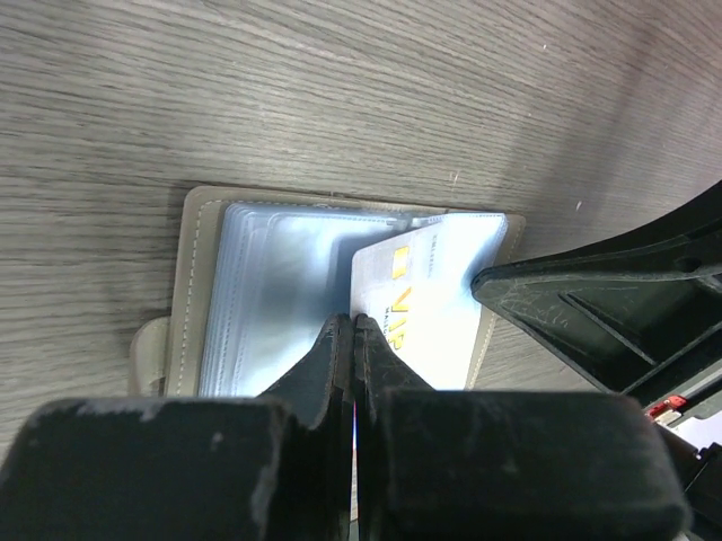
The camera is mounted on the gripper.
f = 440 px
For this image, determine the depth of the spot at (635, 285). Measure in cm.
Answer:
Maybe 17.6 centimetres.
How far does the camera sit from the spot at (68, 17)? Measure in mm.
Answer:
About 92 millimetres from the camera.
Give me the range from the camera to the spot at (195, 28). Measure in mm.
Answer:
Somewhere near 106 millimetres.
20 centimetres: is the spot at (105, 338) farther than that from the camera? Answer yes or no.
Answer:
No
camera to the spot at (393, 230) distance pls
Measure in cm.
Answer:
About 16.2 centimetres from the camera.
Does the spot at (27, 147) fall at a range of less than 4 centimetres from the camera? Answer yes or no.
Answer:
No
